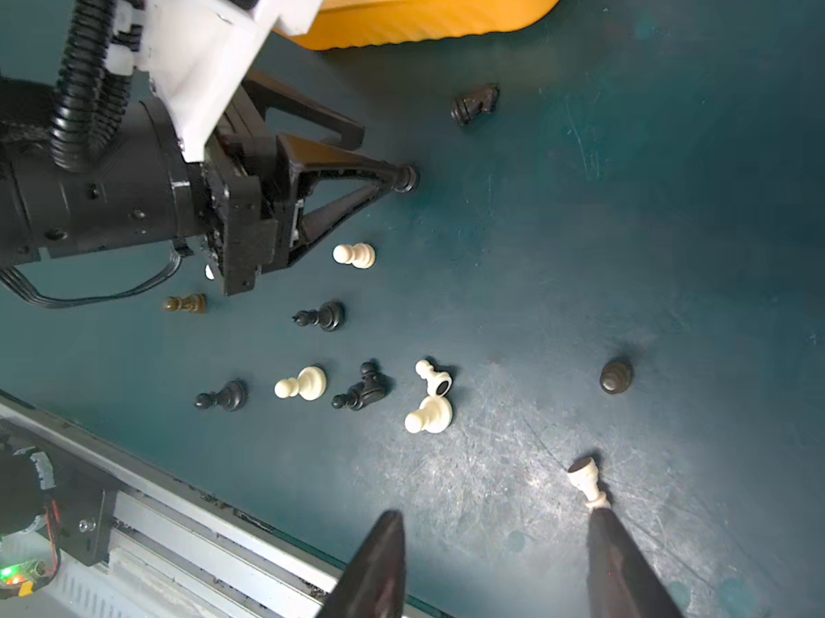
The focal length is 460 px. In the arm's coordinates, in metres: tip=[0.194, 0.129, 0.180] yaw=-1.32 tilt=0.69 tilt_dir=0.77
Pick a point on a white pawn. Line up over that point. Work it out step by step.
White pawn: at (305, 386)
Going straight down, the gripper lands at: (603, 414)
Error right in the picture ≈ -0.200 m
Error up in the picture ≈ 0.007 m
Picture right, in the arm's axes = (cos(yaw), sin(yaw)) = (cos(-1.32), sin(-1.32)) = (0.248, -0.969)
Picture up, in the arm's axes = (-sin(yaw), cos(yaw)) = (0.969, 0.248)
Move = error right × picture right + error up × picture up = -0.200 × (0.248, -0.969) + 0.007 × (0.969, 0.248) = (-0.043, 0.196) m
Target = tip + move = (0.194, 0.129) + (-0.043, 0.196) = (0.151, 0.325) m
Length of the move = √((-0.043)² + 0.196²) = 0.201 m
Lined up before moving (within 0.02 m)? 0.201 ≥ 0.02, so no
